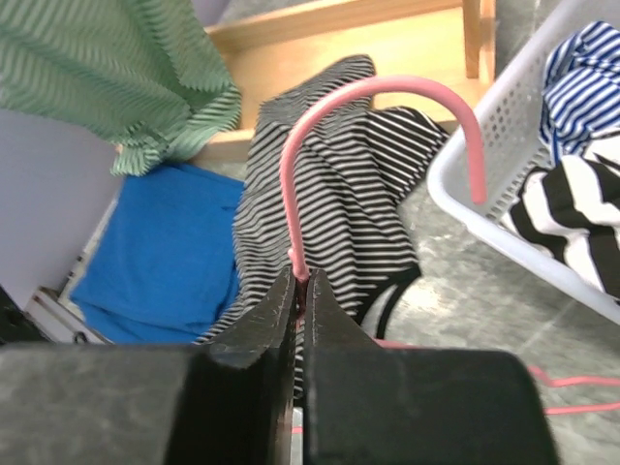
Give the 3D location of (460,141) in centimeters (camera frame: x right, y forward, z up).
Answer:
(13.3, 35.2, 8.2)

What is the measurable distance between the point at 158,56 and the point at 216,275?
346 mm

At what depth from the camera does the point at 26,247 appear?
2.057ft

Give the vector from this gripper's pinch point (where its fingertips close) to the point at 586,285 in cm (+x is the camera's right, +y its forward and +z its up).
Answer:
(20.0, 12.3, -2.1)

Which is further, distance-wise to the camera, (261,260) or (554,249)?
(261,260)

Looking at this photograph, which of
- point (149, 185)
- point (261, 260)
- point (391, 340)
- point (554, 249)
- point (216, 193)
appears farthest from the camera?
point (149, 185)

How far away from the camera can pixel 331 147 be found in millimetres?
444

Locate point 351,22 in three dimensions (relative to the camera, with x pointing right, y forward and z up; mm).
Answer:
(52, 581, 319)

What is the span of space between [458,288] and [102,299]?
1.613 ft

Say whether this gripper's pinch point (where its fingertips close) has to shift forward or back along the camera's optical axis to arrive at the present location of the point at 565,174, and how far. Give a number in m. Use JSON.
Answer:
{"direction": "forward", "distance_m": 0.158}

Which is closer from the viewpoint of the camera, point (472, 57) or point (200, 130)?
point (472, 57)

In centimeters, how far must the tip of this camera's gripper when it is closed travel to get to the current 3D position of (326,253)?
29.5

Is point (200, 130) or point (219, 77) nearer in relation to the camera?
point (200, 130)

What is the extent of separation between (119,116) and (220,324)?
0.337m

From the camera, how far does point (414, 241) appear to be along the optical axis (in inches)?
17.48

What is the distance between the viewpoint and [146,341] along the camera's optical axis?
516 millimetres

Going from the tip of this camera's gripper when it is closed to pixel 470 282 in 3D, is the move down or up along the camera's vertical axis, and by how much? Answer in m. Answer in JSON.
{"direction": "down", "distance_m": 0.037}

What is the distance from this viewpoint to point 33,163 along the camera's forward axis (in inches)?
23.65

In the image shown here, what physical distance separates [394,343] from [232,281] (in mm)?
216

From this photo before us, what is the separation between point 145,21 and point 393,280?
489 millimetres

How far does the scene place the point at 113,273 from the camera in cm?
56.0

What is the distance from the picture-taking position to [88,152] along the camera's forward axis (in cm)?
66.6

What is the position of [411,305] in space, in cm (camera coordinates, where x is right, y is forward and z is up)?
(10.4, 42.0, -8.3)

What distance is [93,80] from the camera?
1.601 ft

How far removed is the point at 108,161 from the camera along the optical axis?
2.294ft

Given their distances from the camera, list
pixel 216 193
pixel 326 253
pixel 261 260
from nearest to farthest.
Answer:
pixel 326 253
pixel 261 260
pixel 216 193

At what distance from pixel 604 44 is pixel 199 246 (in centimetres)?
49.9
